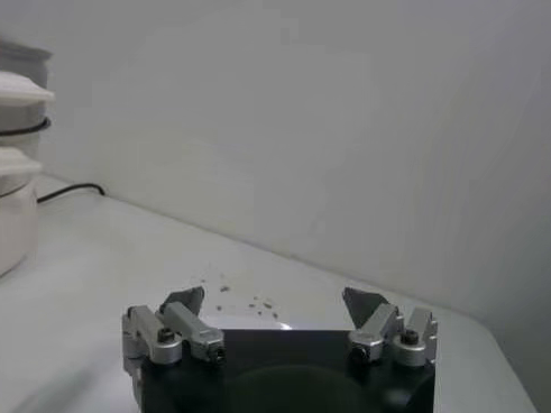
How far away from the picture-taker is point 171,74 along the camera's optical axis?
557 mm

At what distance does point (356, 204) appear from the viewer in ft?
1.715

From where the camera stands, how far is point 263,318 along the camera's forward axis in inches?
15.76

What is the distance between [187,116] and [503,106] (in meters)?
0.418

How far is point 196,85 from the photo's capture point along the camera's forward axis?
1.800ft

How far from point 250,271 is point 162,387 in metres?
0.374

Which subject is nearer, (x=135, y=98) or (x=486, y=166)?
(x=486, y=166)

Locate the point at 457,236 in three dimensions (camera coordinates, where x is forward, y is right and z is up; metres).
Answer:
(0.497, 0.238, -0.039)

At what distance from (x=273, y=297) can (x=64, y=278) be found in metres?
0.232

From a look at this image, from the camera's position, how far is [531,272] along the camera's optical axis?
0.484 m

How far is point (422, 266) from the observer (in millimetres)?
518

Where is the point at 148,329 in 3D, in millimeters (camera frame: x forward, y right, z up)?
(149, -52, -50)

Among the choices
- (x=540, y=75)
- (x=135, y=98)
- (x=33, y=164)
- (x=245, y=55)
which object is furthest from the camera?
(x=135, y=98)

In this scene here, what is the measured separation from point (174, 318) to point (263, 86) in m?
0.419

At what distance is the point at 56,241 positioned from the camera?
448 mm

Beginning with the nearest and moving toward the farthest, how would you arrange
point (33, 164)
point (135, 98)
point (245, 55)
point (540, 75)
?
point (33, 164), point (540, 75), point (245, 55), point (135, 98)

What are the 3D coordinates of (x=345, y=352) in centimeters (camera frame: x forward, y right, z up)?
(15.5, 2.9, -6.1)

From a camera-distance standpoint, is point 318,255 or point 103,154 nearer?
point 318,255

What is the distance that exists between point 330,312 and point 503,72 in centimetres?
34.6

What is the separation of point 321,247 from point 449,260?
0.171 metres

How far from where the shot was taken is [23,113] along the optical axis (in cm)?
30.6

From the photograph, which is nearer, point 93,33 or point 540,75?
point 540,75

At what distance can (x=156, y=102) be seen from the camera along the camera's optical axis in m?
0.570
